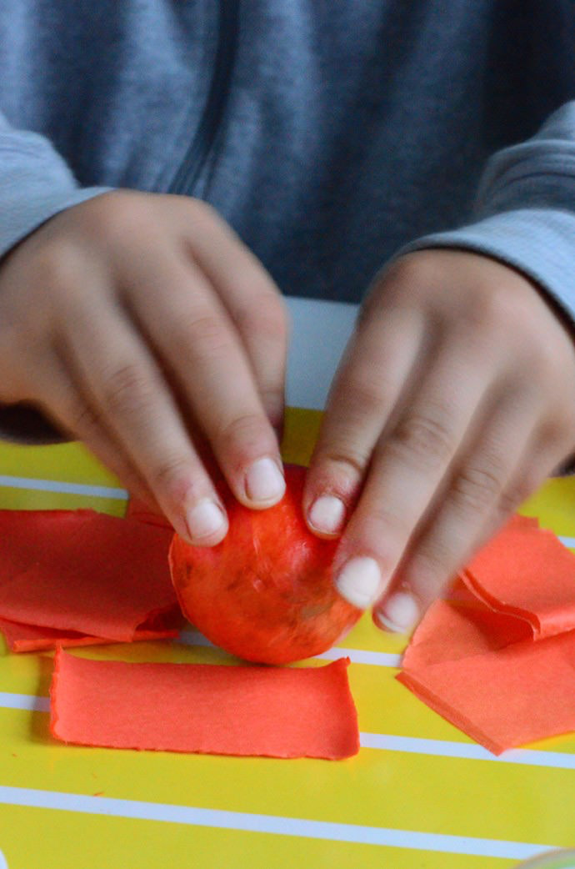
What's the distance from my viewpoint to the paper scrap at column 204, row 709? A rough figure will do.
27cm
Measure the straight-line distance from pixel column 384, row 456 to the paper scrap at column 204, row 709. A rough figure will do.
6cm
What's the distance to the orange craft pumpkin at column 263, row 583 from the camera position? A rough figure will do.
27cm
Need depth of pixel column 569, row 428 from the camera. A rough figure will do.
30cm
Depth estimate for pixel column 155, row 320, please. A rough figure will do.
27cm
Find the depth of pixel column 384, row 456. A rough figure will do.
26cm
